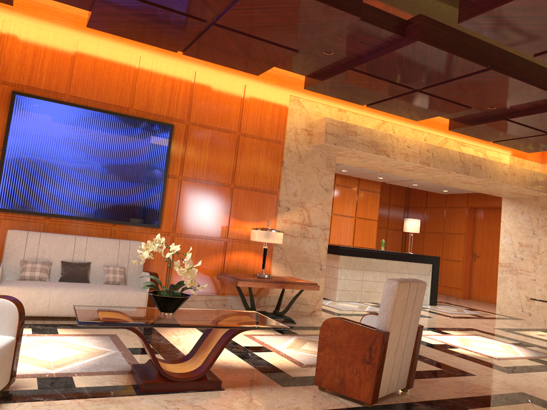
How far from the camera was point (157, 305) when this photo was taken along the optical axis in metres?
3.65

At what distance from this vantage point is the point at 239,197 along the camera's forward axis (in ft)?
23.3

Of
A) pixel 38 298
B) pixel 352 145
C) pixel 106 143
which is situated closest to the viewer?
pixel 38 298

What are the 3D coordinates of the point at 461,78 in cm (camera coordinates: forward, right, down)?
(562, 223, -128)

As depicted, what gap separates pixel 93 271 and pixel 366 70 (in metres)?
4.11

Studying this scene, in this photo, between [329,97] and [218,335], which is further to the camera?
[329,97]

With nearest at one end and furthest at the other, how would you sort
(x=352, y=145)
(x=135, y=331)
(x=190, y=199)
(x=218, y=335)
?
(x=135, y=331) → (x=218, y=335) → (x=190, y=199) → (x=352, y=145)

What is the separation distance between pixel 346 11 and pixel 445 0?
1.96 meters

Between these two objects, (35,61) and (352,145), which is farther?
(352,145)

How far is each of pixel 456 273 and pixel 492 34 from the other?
10.8 meters

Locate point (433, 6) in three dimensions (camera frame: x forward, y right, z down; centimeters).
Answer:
(574, 194, -218)

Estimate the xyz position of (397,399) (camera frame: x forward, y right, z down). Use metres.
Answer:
(3.79, 0.99, 1.71)

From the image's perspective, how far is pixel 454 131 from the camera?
7.98m

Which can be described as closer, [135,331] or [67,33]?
[135,331]

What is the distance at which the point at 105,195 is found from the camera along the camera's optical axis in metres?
6.14

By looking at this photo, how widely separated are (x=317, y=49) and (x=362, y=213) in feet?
26.9

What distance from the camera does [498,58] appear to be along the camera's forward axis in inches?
209

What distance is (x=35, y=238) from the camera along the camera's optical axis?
5.54m

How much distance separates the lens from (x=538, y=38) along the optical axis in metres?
4.41

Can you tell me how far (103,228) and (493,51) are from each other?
5185mm

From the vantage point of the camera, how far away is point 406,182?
12193 mm

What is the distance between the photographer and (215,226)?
22.6 feet

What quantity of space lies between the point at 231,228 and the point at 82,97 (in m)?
2.70
